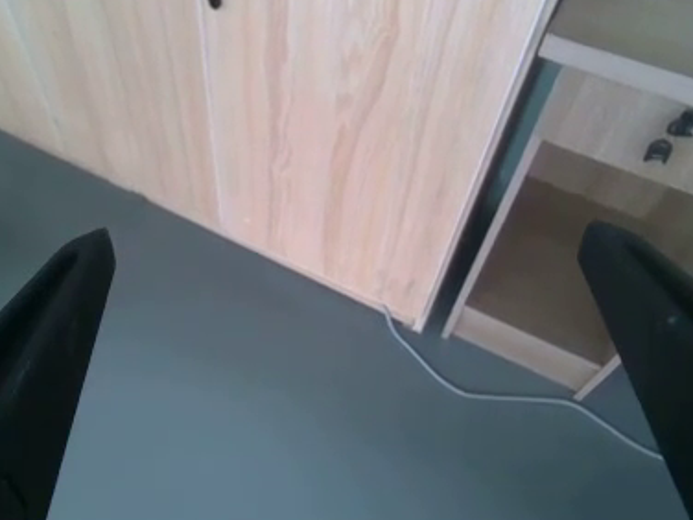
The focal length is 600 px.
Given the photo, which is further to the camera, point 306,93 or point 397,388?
point 397,388

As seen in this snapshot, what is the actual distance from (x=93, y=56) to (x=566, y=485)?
1105mm

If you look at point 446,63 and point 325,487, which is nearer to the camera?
point 446,63

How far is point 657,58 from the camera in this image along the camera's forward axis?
682mm

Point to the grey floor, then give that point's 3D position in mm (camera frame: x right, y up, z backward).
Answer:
[249,410], at (-176, -274, -1092)

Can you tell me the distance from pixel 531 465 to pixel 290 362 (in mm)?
470

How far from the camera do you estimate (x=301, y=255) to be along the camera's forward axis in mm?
1149

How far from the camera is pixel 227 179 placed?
3.556ft

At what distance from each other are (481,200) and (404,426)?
442 mm

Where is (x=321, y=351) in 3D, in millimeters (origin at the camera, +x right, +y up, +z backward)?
(-50, -179, -1185)

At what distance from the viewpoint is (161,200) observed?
121.5cm

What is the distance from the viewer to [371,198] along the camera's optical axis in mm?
971

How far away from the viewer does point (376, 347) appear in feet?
3.956

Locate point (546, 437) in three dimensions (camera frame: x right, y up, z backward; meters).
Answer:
(0.364, -0.327, -1.152)

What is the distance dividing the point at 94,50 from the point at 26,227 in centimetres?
44.3

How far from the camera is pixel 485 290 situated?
1163 millimetres

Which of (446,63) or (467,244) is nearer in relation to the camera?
(446,63)

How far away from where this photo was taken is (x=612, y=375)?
1.238m
